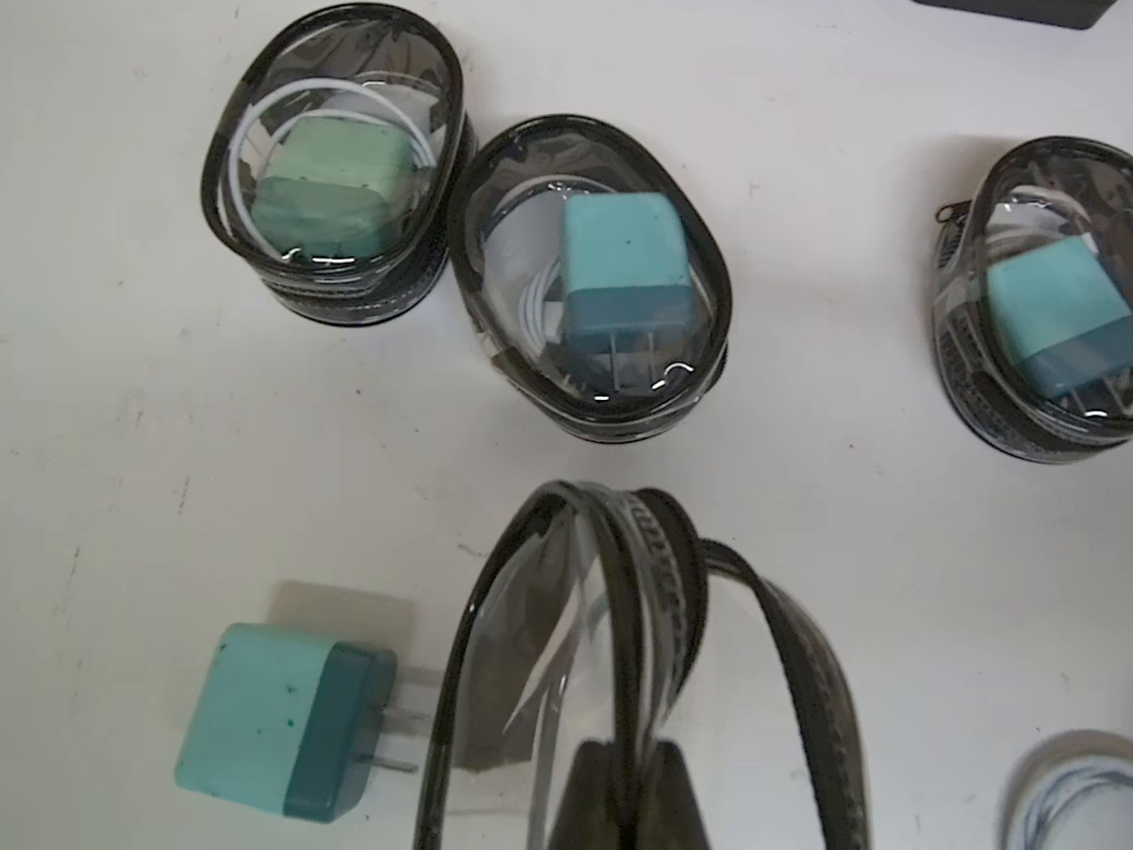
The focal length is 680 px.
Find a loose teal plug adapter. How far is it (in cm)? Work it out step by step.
Position in the image: (280, 736)
Opposite edges: (199, 694), (378, 746)
Apparent size = √((378 − 199)² + (746 − 694)²) = 186 px
Real size ≈ 4.9 cm
Depth = focal length × real size / apparent size = 680 × 4.9 / 186 = 17.9 cm
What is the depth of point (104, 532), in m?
0.22
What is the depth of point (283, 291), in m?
0.23
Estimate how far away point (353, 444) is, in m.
0.23
